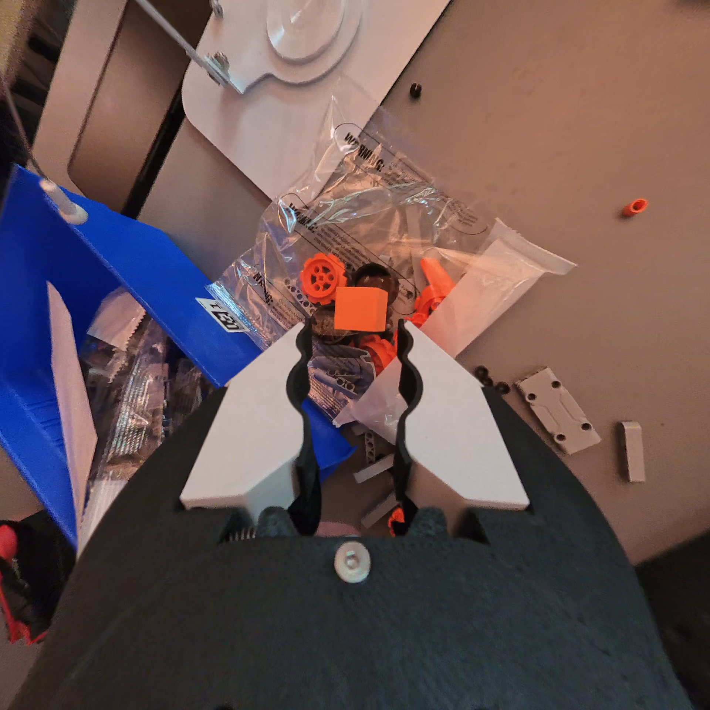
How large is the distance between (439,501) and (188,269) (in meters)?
0.284

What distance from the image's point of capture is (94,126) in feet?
1.009

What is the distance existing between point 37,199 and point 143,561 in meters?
0.290

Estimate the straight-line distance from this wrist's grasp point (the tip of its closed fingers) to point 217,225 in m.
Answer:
0.204

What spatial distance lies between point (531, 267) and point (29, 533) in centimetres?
56.8

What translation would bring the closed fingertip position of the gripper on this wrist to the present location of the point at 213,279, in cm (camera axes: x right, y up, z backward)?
(-13.5, 5.6, -13.2)

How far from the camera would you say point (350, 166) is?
0.673ft

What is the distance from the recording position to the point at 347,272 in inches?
8.44

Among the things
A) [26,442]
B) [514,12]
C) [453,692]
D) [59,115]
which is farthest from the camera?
[59,115]

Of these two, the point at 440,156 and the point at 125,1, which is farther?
the point at 125,1

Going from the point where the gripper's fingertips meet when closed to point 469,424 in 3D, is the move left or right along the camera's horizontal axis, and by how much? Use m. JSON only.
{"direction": "right", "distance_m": 0.031}

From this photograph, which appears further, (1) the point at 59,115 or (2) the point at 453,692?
(1) the point at 59,115

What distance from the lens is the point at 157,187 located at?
0.291 m

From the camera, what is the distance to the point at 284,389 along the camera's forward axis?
9.1 centimetres

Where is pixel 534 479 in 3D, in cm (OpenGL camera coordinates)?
(4.0, -2.8, -6.6)

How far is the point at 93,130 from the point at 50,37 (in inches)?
71.04

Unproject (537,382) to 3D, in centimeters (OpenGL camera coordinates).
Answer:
(12.1, -1.9, -19.9)

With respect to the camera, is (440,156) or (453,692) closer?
(453,692)

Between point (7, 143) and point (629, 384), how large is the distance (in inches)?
87.17

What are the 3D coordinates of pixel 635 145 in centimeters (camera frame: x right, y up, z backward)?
(16.2, 12.0, -17.1)

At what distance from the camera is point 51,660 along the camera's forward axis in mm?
42

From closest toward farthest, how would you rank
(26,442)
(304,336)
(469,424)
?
(469,424) → (304,336) → (26,442)

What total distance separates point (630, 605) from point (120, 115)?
1.514ft

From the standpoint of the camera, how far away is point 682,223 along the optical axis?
0.169 m

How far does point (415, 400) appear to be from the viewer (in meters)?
0.090

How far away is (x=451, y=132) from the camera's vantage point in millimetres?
202

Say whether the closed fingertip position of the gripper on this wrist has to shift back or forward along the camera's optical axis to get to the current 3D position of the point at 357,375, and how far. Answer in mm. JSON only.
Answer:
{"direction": "forward", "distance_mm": 68}
